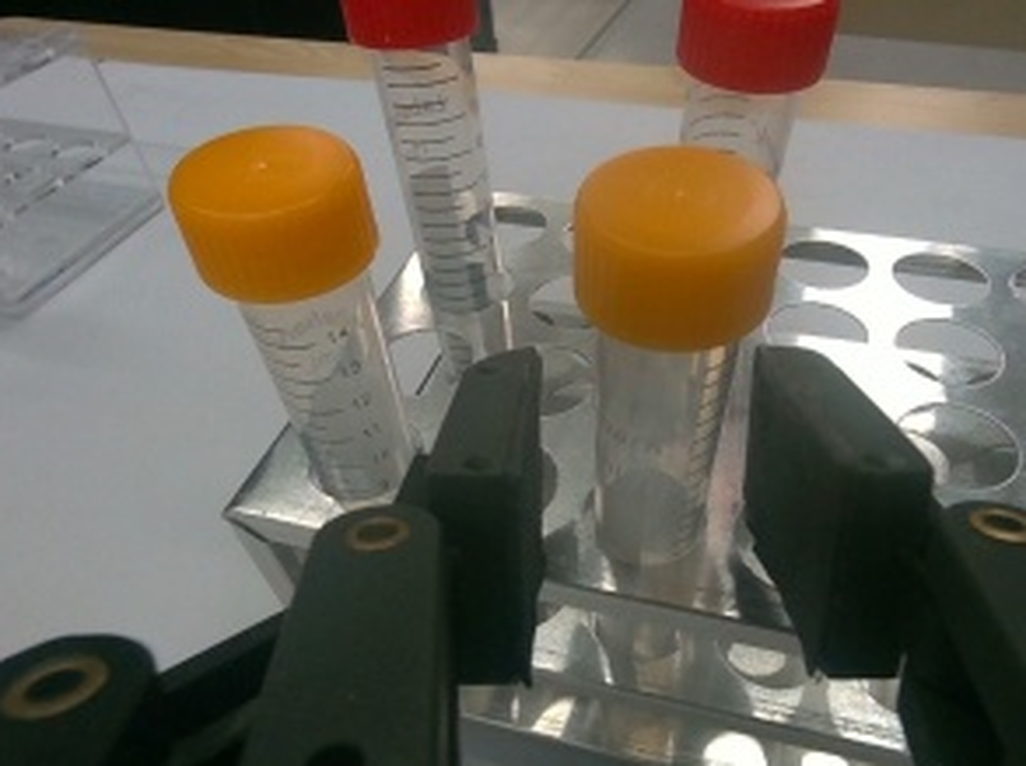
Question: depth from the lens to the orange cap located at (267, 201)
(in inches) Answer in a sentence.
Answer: The estimated depth of the orange cap located at (267, 201) from the camera is 3.1 in.

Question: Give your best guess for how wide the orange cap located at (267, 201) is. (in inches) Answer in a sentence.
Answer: To grasp the orange cap located at (267, 201), the gripper must open about 0.8 in.

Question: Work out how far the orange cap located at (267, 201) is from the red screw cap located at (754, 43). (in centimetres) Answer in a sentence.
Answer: A straight line from the orange cap located at (267, 201) to the red screw cap located at (754, 43) would be 6.3 cm long.

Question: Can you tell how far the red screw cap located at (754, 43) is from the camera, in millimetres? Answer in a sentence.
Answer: The camera is separated from the red screw cap located at (754, 43) by 98 mm.

